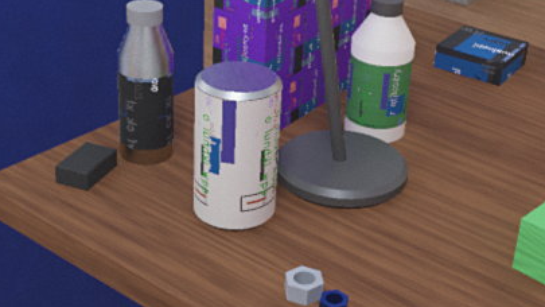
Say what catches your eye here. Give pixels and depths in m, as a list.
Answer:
- bottle [146,86]: 0.824 m
- nut [334,304]: 0.682 m

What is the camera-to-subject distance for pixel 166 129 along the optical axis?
85.4cm

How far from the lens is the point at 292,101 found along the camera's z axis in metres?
0.931

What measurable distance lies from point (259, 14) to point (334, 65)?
0.093 meters

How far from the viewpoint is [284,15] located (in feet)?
2.848

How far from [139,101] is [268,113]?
14.9 centimetres

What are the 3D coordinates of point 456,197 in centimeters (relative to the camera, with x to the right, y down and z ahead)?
(16.0, 3.8, 83.6)

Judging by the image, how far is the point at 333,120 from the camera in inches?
32.50

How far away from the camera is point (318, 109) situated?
0.973 m

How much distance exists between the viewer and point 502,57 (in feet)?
3.422

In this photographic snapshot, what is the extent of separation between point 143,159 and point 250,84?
170mm

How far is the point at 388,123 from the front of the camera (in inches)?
35.72

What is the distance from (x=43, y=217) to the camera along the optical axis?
30.84 inches

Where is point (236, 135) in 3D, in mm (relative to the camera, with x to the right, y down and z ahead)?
(-27, -14, 729)
